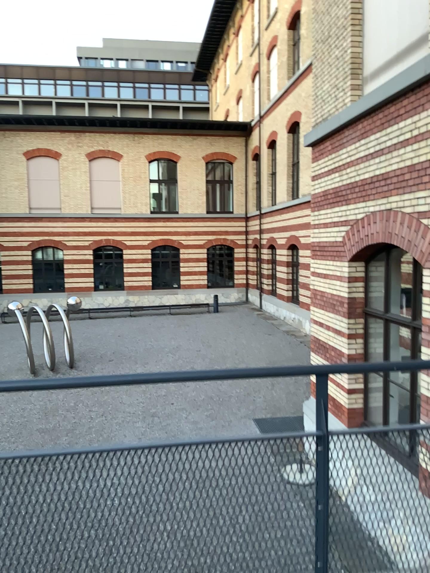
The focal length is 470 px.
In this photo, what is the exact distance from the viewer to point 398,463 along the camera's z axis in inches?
60.7

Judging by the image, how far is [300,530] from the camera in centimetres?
152

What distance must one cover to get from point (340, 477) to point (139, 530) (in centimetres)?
65

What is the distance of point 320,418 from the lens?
1.49 m

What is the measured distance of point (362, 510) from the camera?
1542 mm

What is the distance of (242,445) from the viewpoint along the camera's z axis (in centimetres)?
147

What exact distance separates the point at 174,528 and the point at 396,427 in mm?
768

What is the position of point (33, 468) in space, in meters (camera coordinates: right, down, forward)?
(-0.53, 0.55, 1.38)

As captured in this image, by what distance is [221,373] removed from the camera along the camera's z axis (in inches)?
52.2

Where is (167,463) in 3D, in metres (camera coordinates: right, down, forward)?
(-0.14, 0.56, 1.44)

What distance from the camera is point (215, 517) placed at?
1470 millimetres

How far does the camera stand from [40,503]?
1386mm

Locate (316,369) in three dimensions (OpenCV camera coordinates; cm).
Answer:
(31, 28, 147)

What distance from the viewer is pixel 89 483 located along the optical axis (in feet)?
4.60
